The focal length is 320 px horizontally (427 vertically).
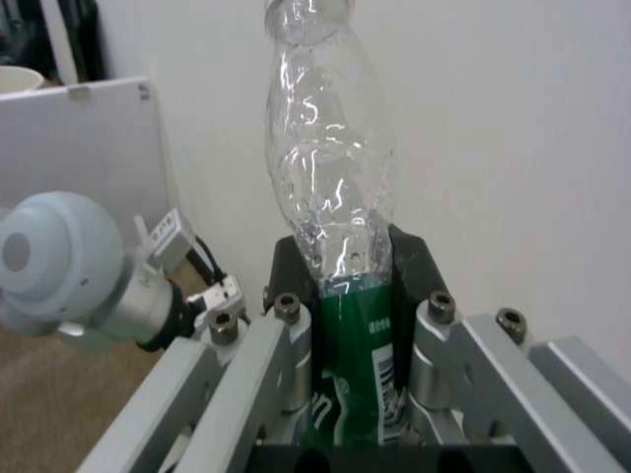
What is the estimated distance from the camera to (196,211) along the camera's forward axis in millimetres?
943

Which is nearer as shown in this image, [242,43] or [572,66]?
[572,66]

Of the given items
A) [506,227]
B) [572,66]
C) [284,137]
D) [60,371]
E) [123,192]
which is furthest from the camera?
[123,192]

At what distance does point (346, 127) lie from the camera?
11.4 cm

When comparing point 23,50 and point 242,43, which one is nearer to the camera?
point 242,43

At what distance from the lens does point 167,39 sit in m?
0.76

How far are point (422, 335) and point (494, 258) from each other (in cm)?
36.5

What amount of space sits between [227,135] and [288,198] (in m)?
0.65

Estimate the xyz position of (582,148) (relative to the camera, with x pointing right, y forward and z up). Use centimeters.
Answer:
(26.0, 31.0, 6.6)

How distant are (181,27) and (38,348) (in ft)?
2.20

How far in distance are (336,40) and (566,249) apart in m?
0.35

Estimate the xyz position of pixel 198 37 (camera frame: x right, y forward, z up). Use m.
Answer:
(-0.249, 0.674, 0.319)

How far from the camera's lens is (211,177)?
823 mm

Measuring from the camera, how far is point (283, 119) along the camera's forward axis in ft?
0.38

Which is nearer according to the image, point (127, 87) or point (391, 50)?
point (391, 50)

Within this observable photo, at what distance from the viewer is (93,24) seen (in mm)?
914

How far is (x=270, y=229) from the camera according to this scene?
719 millimetres

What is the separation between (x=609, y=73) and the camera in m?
0.28

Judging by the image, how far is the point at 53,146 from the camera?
766 mm

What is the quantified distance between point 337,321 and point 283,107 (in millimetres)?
61

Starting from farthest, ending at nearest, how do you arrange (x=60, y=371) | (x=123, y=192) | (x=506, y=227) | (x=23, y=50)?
1. (x=23, y=50)
2. (x=123, y=192)
3. (x=60, y=371)
4. (x=506, y=227)

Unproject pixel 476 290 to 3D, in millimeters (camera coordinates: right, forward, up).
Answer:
(216, 429, -54)

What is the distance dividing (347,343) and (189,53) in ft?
2.49
